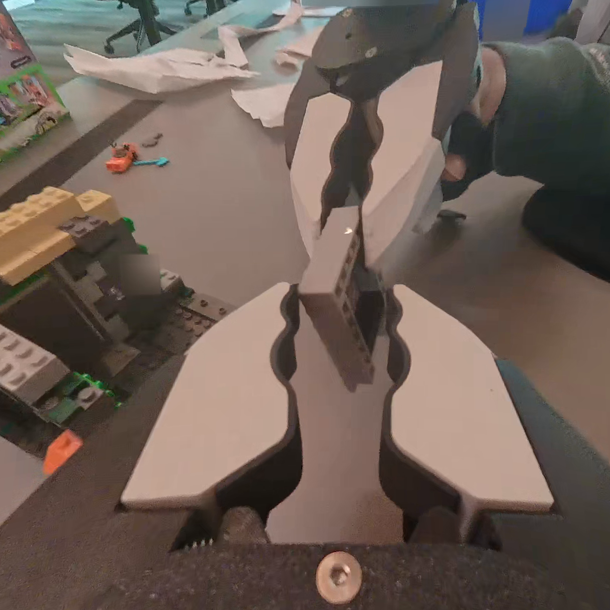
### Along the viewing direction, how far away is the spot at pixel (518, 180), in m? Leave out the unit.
0.349

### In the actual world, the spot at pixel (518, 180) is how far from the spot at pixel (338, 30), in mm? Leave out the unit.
245

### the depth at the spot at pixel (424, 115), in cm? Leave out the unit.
15.0

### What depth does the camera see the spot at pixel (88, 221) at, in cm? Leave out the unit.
20.0

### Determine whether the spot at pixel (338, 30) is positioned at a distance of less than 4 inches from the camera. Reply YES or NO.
NO

